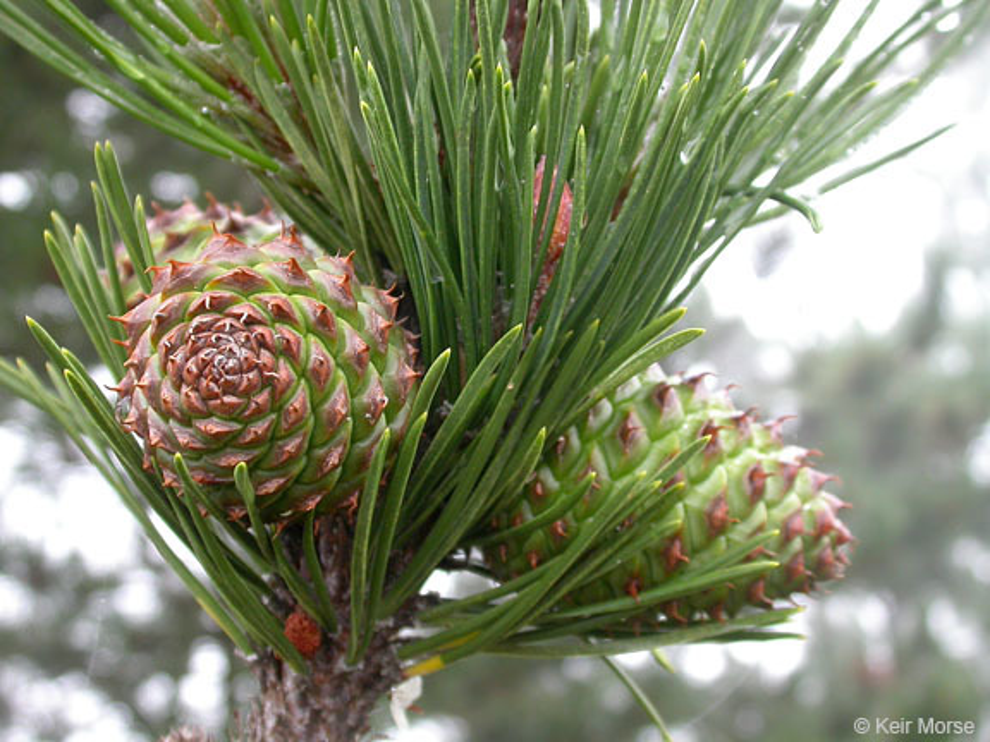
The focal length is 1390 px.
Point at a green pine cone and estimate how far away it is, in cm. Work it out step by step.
Position in the image: (703, 504)
Endpoints: (531, 480), (837, 517)
Apparent span = sqrt((837 - 531)**2 + (517 - 480)**2) = 308 px
True span ~ 6.3 cm
Distance = focal length * true span / apparent span = 1390 * 6.3 / 308 = 28.4 cm
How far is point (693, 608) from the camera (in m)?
0.285
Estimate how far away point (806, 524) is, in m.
0.289
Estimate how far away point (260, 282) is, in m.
0.265
